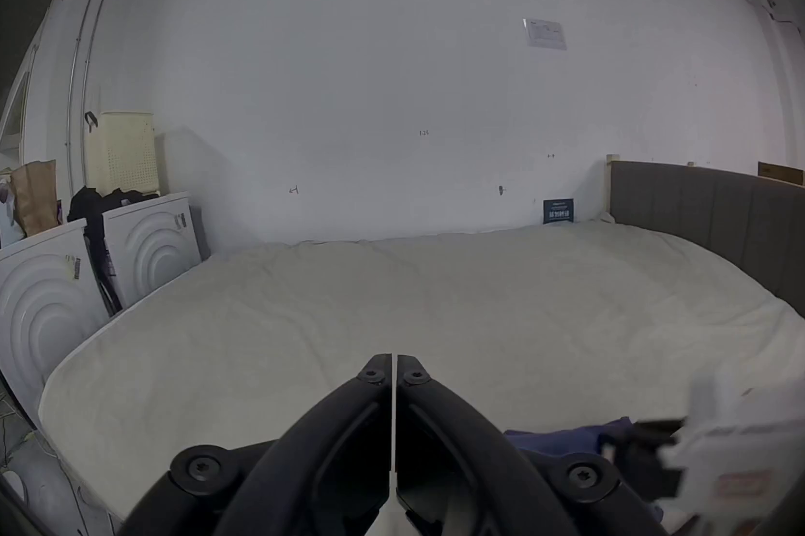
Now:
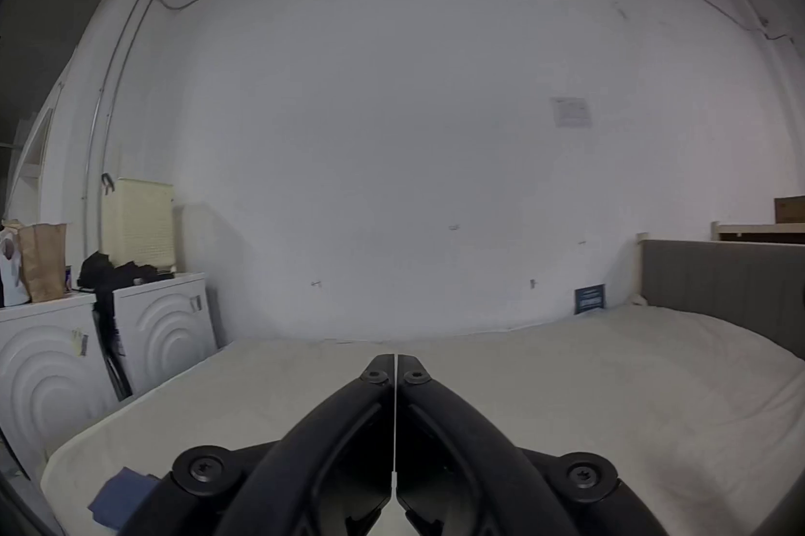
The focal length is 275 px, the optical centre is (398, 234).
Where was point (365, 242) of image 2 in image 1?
[339, 147]
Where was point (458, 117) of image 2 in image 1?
[431, 30]
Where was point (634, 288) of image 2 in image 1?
[603, 206]
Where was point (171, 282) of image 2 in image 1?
[156, 201]
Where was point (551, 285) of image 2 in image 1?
[519, 192]
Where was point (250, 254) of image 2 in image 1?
[231, 168]
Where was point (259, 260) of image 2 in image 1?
[239, 173]
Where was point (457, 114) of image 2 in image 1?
[429, 28]
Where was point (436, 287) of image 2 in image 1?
[407, 188]
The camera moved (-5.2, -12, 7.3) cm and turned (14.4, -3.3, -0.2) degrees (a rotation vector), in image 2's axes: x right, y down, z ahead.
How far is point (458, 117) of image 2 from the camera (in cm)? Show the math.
In image 1: (431, 30)
Lens distortion: too large to triangulate
Depth by eye ≈ 115.0 cm
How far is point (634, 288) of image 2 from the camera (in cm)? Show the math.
In image 1: (603, 206)
Lens distortion: too large to triangulate
Depth by eye ≈ 102.2 cm
